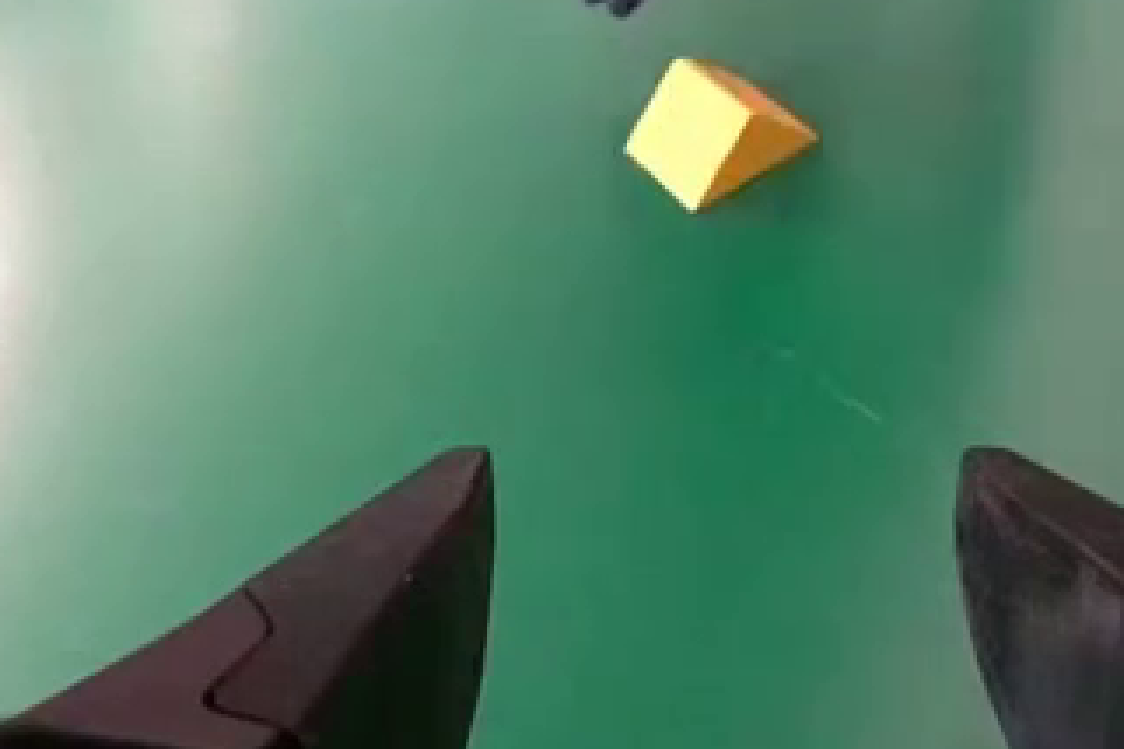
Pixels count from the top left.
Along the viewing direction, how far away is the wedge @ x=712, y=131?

It's about 0.269 meters away.

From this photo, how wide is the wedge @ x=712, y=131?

It measures about 0.033 meters.

